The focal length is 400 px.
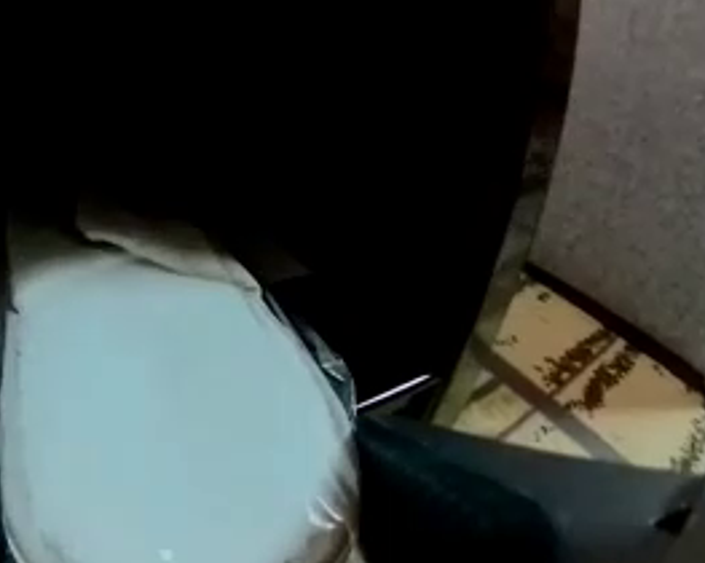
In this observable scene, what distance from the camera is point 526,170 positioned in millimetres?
151

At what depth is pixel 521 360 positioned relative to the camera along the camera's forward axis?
424mm

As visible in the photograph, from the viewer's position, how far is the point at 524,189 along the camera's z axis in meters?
0.155

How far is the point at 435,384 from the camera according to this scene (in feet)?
0.637

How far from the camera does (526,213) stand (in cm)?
16.4
